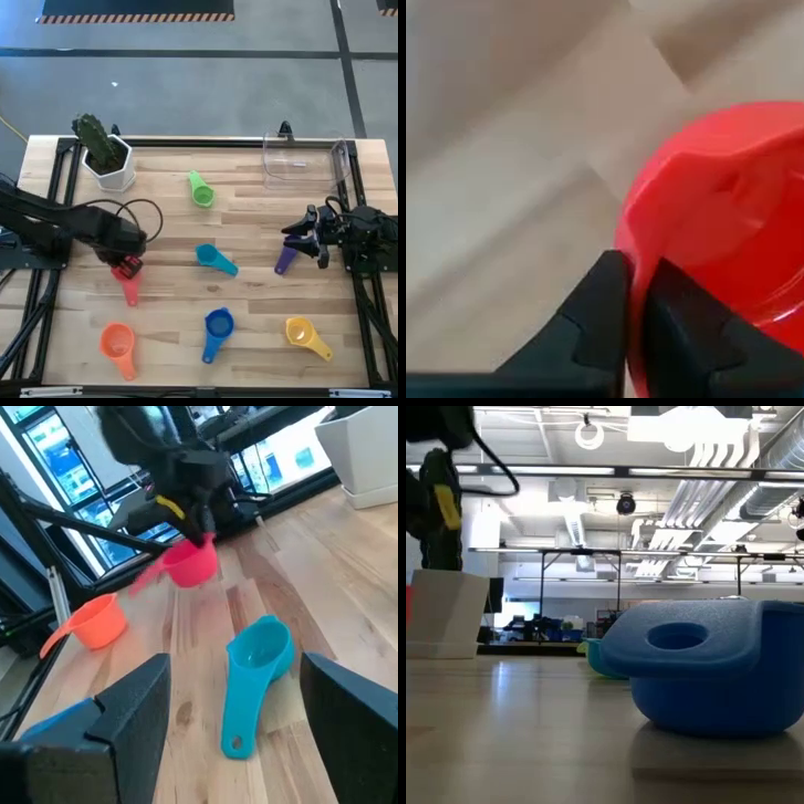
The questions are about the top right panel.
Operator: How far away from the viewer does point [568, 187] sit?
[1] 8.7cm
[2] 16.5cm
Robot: [2] 16.5cm
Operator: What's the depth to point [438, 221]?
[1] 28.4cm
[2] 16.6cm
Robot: [2] 16.6cm
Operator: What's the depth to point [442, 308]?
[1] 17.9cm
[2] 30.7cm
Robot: [1] 17.9cm
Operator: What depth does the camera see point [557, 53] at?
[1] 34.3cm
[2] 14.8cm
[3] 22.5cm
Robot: [2] 14.8cm
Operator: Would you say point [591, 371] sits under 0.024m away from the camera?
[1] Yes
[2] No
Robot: [2] No
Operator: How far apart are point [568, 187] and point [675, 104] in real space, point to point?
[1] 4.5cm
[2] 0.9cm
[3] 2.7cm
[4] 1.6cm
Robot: [1] 4.5cm
